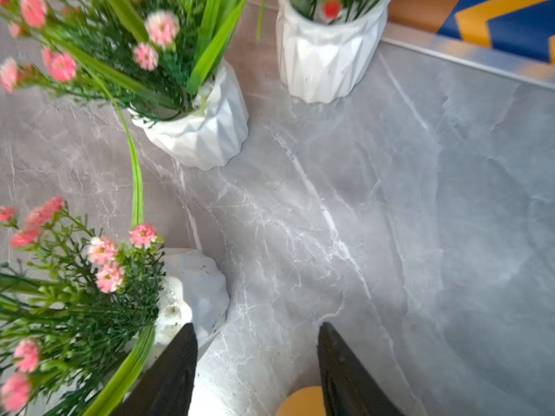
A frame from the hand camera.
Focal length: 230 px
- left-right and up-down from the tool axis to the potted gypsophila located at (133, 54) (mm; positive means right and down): (-63, -98)
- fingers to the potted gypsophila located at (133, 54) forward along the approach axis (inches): 2.8
